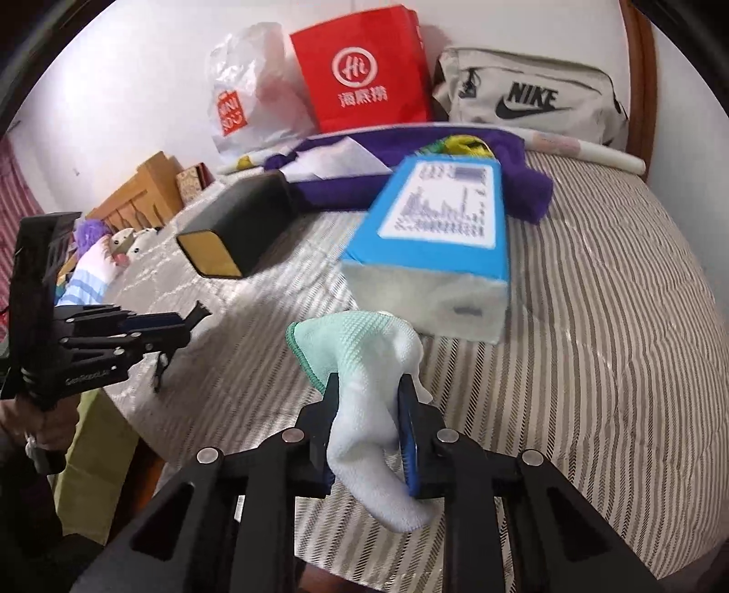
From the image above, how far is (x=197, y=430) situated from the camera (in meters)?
0.159

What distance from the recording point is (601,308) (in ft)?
0.509

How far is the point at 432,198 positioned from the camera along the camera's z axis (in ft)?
0.554

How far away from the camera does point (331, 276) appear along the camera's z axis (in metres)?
0.232

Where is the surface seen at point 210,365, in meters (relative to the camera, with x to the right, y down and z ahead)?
(-0.128, 0.044, 0.196)

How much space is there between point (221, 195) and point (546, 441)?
37.1 centimetres

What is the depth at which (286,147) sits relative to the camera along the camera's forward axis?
1.542 feet

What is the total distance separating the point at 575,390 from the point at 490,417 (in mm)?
57

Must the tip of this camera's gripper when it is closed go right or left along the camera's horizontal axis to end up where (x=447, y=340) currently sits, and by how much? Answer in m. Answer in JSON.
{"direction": "right", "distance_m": 0.046}

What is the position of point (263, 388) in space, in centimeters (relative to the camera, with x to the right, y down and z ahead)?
(-7.2, 5.2, 17.4)

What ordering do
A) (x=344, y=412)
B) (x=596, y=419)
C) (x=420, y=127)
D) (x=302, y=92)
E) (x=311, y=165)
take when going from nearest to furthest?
(x=344, y=412)
(x=596, y=419)
(x=311, y=165)
(x=420, y=127)
(x=302, y=92)

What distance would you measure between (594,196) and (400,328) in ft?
1.088

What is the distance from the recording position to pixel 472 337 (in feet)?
0.526

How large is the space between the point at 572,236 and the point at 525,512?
0.823 ft

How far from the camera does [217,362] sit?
19.6 cm

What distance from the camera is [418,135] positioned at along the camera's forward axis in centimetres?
37.6

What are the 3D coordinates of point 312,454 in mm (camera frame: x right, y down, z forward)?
(-17, 42, 73)

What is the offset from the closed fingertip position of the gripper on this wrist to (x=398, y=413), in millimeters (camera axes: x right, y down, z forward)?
(9, 1, -31)

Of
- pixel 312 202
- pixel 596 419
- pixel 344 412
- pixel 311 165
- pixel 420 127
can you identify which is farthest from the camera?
pixel 420 127

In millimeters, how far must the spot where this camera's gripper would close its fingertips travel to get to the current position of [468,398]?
57

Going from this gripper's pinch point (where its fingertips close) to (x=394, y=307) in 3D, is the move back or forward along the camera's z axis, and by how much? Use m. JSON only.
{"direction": "forward", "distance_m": 0.032}

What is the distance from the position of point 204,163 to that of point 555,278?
105.6 centimetres

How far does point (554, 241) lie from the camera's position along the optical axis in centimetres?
20.7

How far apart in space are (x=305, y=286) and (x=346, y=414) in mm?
160

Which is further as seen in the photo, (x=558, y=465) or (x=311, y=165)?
(x=311, y=165)

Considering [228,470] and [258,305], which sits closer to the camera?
[228,470]

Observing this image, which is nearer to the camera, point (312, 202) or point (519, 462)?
point (519, 462)
